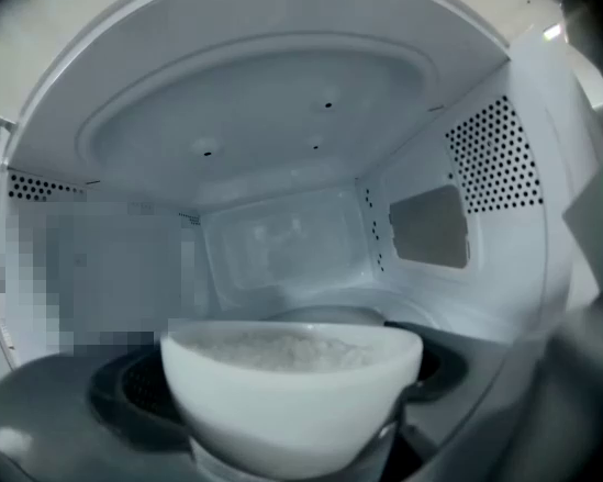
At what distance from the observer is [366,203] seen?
0.894ft

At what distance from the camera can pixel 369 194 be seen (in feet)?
0.840

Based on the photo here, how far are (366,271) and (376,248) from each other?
0.051m

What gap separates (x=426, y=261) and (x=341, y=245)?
15.3 centimetres

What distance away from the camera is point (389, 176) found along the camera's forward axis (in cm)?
19.6

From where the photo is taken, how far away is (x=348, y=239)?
0.294 meters

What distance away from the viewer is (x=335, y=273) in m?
0.291

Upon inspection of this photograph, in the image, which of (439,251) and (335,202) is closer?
(439,251)

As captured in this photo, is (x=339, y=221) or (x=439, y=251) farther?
(x=339, y=221)

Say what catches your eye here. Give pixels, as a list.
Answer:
- bowl (290, 398)

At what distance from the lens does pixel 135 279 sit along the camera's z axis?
0.390 feet

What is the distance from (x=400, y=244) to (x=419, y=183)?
0.268ft

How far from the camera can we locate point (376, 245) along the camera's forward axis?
0.869 feet

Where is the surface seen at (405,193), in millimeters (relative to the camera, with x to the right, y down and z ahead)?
(120, -54, 172)

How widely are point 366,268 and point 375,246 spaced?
47 mm

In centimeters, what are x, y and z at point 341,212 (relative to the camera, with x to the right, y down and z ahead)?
(7.1, -5.1, 29.2)

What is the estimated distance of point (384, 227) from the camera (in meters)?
0.231
